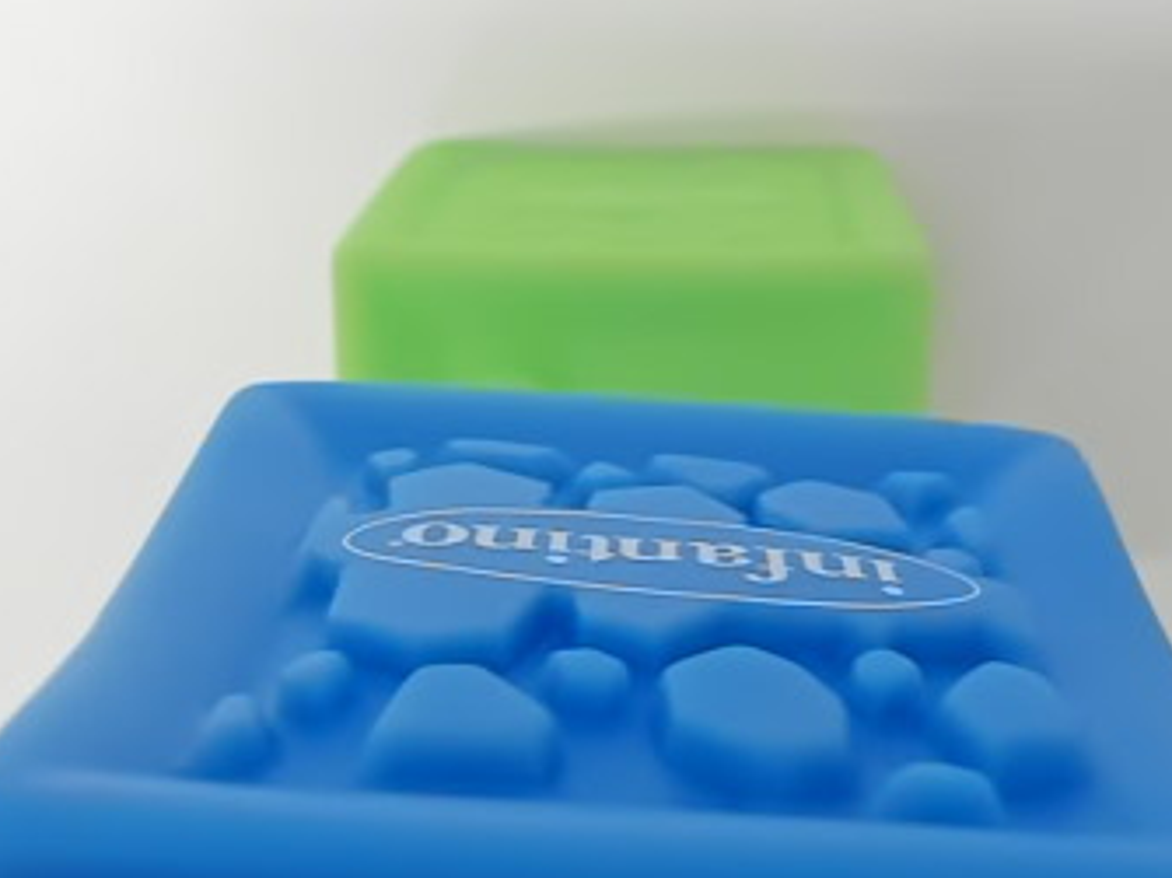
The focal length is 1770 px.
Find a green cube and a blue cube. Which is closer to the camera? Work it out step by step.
Green cube: pixel (662, 274), depth ≈ 15.2 cm
Blue cube: pixel (544, 799), depth ≈ 7.3 cm
Comparison: 7.3 < 15.2
Closer: blue cube
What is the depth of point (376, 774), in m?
0.07
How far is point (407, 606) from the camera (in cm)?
8.3
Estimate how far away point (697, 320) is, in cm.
15.2
